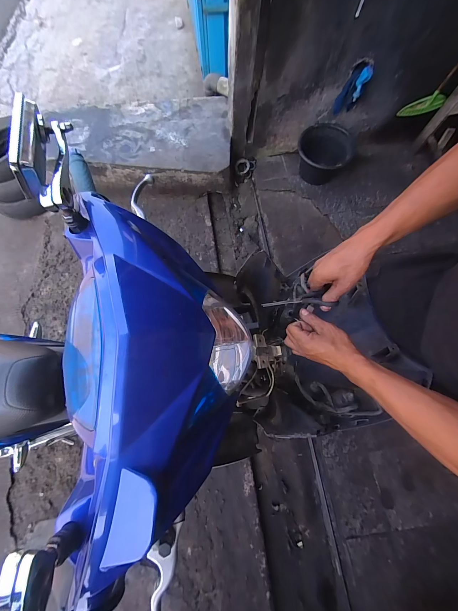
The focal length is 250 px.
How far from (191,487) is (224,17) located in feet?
7.708

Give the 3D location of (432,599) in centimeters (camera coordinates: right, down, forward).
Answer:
(75.9, 109.6, 96.4)

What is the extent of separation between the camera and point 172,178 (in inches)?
52.21

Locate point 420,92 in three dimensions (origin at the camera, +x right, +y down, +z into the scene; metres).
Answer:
(0.913, -1.025, 1.233)

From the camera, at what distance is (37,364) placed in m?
0.556

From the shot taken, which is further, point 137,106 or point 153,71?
point 153,71

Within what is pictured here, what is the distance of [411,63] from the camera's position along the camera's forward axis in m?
1.115

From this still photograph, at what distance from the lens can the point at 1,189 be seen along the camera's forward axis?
1457 mm

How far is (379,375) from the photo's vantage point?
394 millimetres

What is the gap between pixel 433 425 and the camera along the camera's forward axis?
33.5 centimetres

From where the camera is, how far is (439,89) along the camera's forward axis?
1224mm

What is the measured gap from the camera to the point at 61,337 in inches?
49.88

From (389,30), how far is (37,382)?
169.4 cm

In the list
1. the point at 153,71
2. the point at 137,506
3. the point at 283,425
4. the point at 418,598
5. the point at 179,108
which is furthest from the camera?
the point at 153,71

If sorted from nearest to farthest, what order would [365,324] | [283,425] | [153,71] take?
[283,425] → [365,324] → [153,71]

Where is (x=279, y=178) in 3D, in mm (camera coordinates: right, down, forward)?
(288, -736, 1451)

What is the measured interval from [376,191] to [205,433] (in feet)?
5.208

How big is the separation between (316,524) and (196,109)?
210.6 cm

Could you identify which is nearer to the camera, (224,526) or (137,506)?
(137,506)

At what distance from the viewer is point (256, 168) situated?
57.54 inches

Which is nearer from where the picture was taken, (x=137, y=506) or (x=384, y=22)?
(x=137, y=506)

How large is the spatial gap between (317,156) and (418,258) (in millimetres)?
1003

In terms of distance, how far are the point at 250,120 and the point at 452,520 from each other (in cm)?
196.6
